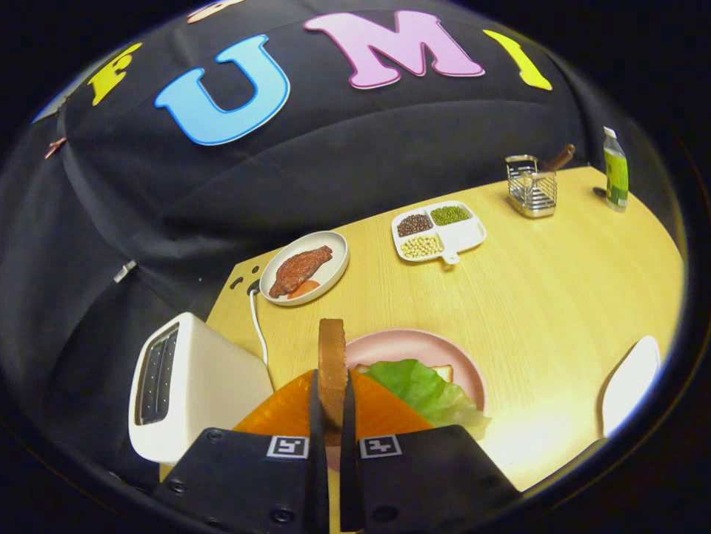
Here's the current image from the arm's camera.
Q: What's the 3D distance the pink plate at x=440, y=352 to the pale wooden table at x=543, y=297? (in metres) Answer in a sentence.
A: The straight-line distance between the pink plate at x=440, y=352 and the pale wooden table at x=543, y=297 is 0.171 m.
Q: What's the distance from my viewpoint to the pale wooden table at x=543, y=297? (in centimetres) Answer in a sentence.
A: The z-distance from the camera to the pale wooden table at x=543, y=297 is 25.0 cm.
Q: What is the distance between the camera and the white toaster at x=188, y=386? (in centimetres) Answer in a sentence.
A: Relative to the camera, the white toaster at x=188, y=386 sits at a depth of 14.1 cm.
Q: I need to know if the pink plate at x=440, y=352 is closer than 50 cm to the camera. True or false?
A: True.
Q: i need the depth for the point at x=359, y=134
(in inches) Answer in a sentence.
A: Measured from the camera, the point at x=359, y=134 is 17.9 in away.
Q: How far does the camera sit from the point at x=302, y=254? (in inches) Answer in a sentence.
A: Looking through the camera, the point at x=302, y=254 is about 19.9 in away.
